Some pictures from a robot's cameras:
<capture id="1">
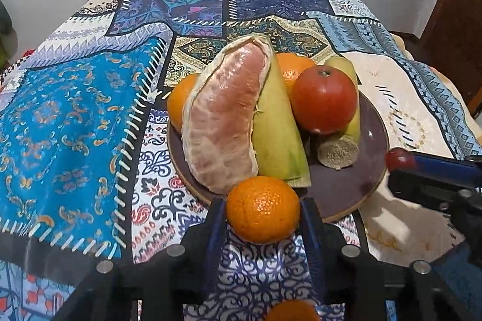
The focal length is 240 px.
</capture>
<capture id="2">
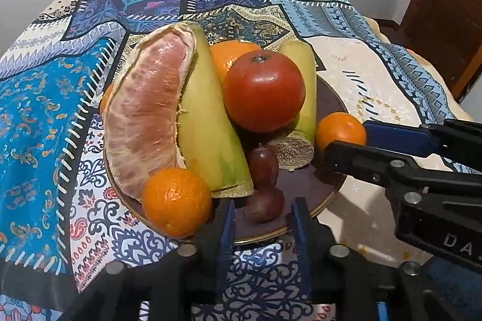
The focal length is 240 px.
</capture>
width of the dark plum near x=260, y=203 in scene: 2.5 centimetres
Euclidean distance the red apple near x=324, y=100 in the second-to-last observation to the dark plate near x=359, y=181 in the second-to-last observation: 7.3 centimetres
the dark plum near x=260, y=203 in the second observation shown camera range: 13.6 centimetres
